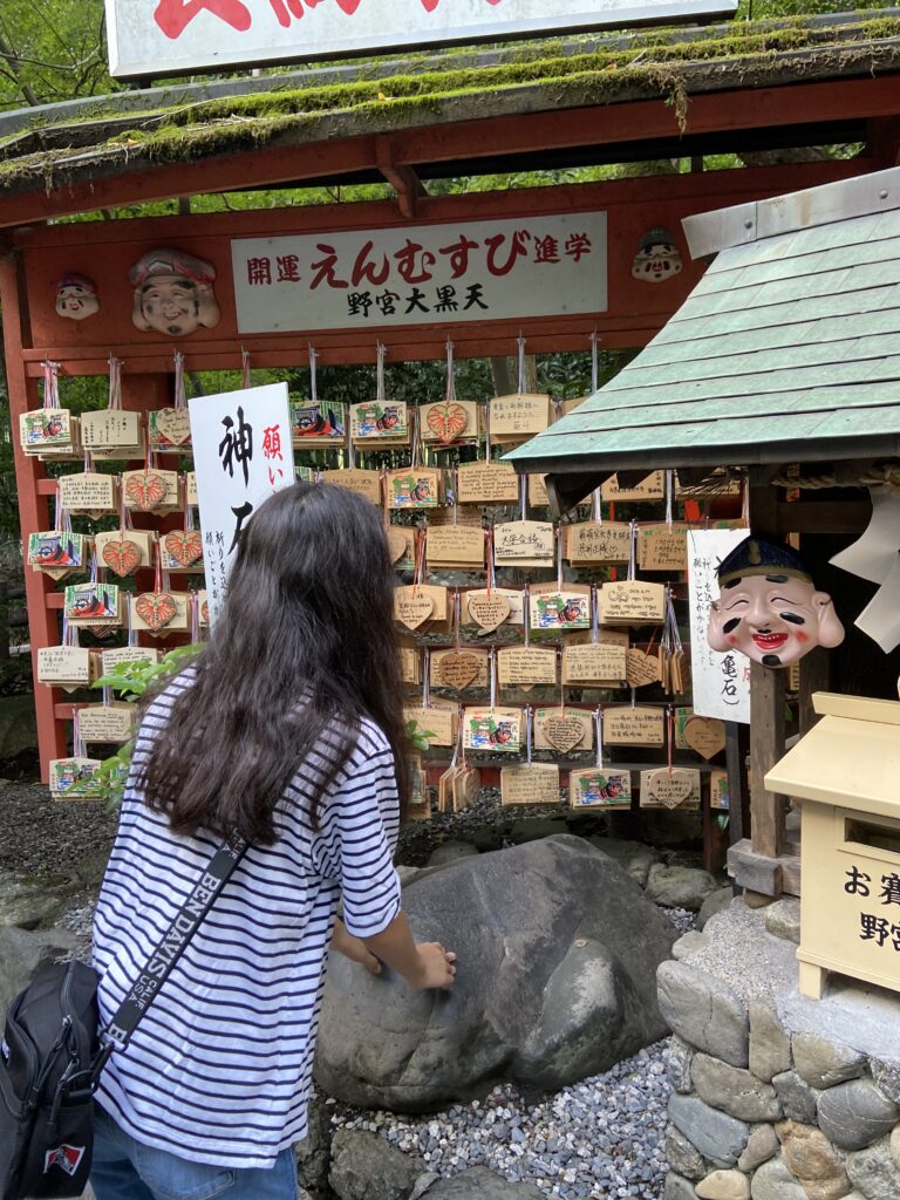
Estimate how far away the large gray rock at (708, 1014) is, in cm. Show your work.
Edge pixels: (661, 963), (746, 1067)
Physical size ≈ 38.6 cm
Size in pixels = √((746 - 661)² + (1067 - 963)²) = 134 px
Focal length ≈ 900 px
Distance = focal length × physical size / size in pixels = 900 × 38.6 / 134 = 259.3 cm
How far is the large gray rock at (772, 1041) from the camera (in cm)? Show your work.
Edge pixels: (765, 1002), (764, 1082)
Physical size ≈ 22.0 cm
Size in pixels = √((765 - 764)² + (1082 - 1002)²) = 80 px
Distance = focal length × physical size / size in pixels = 900 × 22.0 / 80 = 247.5 cm
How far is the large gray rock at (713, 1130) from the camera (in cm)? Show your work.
Edge pixels: (667, 1108), (744, 1149)
Physical size ≈ 25.3 cm
Size in pixels = √((744 - 667)² + (1149 - 1108)²) = 87 px
Distance = focal length × physical size / size in pixels = 900 × 25.3 / 87 = 261.7 cm
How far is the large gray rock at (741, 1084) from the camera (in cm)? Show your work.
Edge pixels: (690, 1075), (781, 1110)
Physical size ≈ 27.5 cm
Size in pixels = √((781 - 690)² + (1110 - 1075)²) = 97 px
Distance = focal length × physical size / size in pixels = 900 × 27.5 / 97 = 255.2 cm
